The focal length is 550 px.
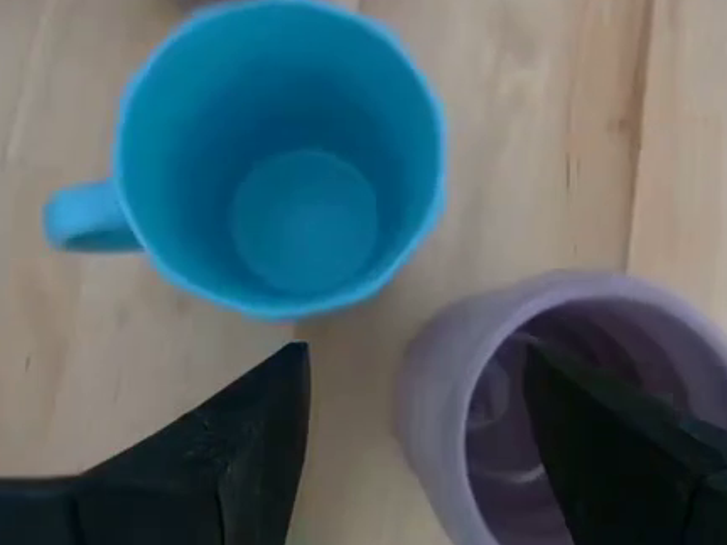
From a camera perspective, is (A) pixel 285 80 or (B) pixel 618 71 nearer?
(A) pixel 285 80

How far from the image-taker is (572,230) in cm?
23.9

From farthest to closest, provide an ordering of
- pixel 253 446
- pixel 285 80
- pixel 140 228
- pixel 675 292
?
pixel 675 292 > pixel 285 80 > pixel 140 228 > pixel 253 446

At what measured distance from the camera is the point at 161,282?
234 millimetres

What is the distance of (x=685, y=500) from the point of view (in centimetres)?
6.0

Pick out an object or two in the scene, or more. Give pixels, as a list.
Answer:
- ribbed lilac mug (442, 385)

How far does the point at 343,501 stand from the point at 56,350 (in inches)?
5.35

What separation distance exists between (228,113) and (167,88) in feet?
0.13

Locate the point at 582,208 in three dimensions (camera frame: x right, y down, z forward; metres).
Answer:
(0.098, -0.029, 0.240)

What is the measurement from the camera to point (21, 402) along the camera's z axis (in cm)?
22.7

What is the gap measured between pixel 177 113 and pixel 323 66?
4.7cm

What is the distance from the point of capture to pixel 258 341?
232 mm

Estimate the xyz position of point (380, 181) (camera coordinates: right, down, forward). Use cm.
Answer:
(0.7, -3.7, 22.2)

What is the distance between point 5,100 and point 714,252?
1.058 feet

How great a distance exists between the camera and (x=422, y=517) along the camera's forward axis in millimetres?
225

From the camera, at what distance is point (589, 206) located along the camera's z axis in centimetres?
24.0

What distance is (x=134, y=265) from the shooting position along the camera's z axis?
0.23 m

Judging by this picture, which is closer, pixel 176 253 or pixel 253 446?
pixel 253 446
